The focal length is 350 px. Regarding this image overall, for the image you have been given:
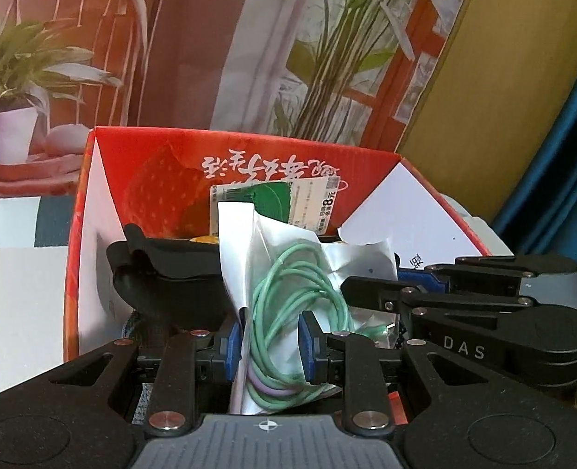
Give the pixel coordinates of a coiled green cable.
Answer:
(297, 294)

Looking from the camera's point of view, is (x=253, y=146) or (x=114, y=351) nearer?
(x=114, y=351)

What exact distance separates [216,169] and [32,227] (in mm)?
212

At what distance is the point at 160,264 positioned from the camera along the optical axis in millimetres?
183

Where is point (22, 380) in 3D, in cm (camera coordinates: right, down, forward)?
(-20.1, 11.2, 18.9)

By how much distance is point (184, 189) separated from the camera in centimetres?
29.9

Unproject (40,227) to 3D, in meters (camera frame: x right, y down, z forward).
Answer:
(-0.262, -0.008, 0.298)

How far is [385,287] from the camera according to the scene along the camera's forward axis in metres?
0.19

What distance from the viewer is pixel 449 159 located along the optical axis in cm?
69.6

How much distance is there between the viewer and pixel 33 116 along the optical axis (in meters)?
0.35

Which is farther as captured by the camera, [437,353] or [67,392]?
[437,353]

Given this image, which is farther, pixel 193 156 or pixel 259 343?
pixel 193 156

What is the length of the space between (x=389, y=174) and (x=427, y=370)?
1.058ft

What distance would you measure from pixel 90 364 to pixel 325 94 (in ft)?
1.78

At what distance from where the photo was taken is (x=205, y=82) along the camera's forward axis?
448mm

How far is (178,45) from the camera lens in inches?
15.35

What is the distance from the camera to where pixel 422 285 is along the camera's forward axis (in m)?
0.19

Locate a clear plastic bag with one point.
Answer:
(270, 275)

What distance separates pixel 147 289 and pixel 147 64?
0.35 meters
